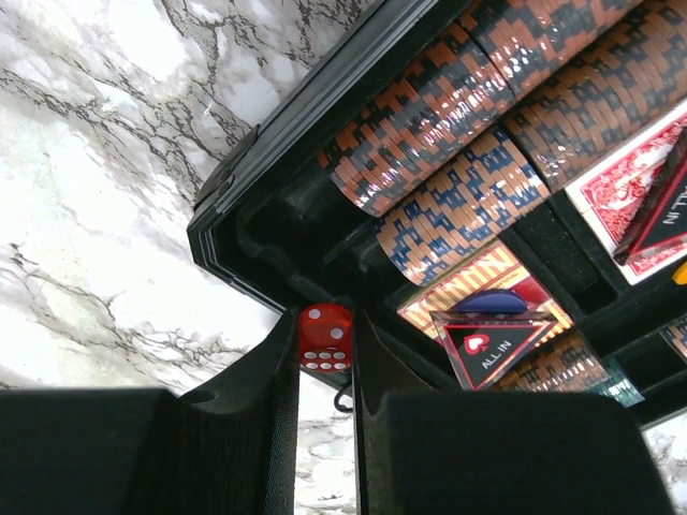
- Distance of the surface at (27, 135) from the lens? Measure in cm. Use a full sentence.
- Measured from the camera, the surface at (27, 135) is 17.8 centimeters away.
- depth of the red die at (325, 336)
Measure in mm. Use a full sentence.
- The camera is separated from the red die at (325, 336) by 136 millimeters.
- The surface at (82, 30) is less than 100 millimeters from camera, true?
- No
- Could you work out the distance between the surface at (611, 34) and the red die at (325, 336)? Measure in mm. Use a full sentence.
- The surface at (611, 34) and the red die at (325, 336) sit about 143 millimeters from each other.
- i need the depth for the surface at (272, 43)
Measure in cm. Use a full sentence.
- Measured from the camera, the surface at (272, 43) is 16.6 centimeters away.
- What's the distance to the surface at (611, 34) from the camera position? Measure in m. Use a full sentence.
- From the lens, the surface at (611, 34) is about 0.145 meters away.
